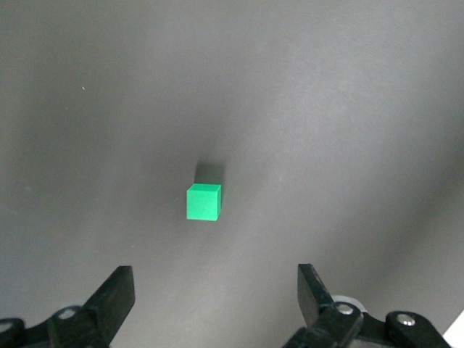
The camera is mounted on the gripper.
<question>Which direction, left or right, aligns the end effector with the cube at 204,201?</question>
<answer>Left</answer>
